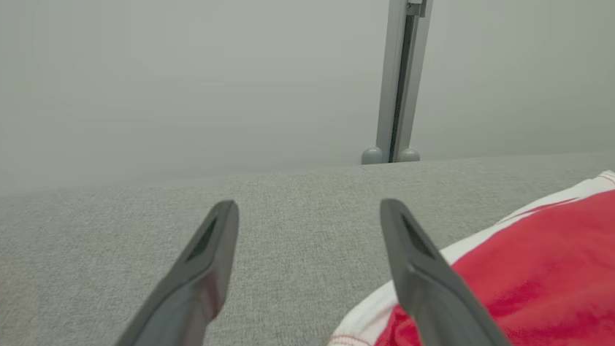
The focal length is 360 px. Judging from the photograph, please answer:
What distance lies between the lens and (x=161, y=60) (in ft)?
1.879

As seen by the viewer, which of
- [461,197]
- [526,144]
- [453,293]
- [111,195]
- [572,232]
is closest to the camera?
[453,293]

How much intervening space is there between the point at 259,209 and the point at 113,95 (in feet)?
1.455

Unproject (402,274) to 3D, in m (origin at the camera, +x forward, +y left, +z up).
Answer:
(0.083, -0.022, -0.024)

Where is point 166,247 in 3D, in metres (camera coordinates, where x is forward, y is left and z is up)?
(0.243, 0.095, -0.051)

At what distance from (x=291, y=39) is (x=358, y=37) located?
0.108 m

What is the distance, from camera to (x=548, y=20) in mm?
574

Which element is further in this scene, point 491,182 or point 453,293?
point 491,182

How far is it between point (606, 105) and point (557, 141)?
106 millimetres

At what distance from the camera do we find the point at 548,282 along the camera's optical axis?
0.177 metres

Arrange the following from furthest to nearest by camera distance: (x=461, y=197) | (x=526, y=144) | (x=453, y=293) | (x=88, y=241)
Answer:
(x=526, y=144)
(x=461, y=197)
(x=88, y=241)
(x=453, y=293)

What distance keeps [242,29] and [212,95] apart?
4.65 inches

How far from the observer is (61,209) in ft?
0.993

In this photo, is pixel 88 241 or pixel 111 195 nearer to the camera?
pixel 88 241

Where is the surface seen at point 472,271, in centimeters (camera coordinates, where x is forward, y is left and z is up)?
(18.1, -8.6, -5.1)

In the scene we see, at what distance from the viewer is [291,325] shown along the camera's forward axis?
182mm

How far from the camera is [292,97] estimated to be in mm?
620

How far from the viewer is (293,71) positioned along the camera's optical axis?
59.9 cm

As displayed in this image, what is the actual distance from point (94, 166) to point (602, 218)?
71.5 cm

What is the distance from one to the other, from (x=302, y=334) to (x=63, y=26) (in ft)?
1.938

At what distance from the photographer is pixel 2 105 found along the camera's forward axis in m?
0.582

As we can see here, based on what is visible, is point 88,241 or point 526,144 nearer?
point 88,241

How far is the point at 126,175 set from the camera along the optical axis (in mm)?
660
